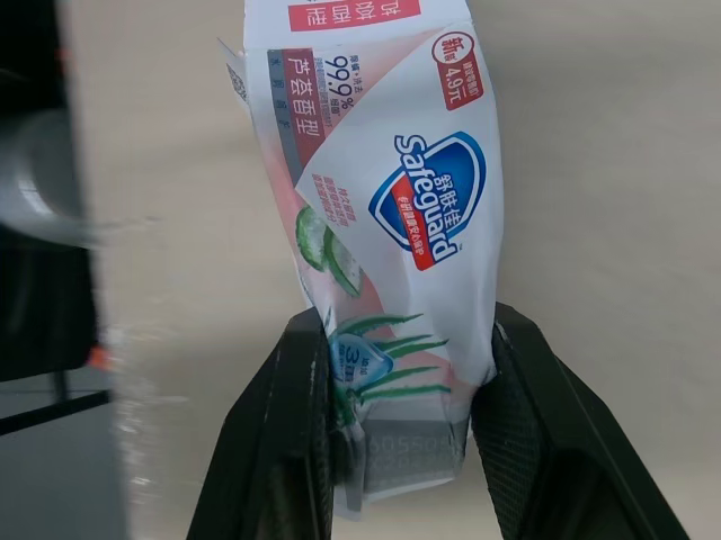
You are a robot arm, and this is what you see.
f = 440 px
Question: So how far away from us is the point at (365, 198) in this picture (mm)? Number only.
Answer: 76

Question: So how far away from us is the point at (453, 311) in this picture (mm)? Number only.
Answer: 72

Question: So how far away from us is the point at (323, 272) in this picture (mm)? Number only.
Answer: 75

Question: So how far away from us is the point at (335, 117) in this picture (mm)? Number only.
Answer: 82

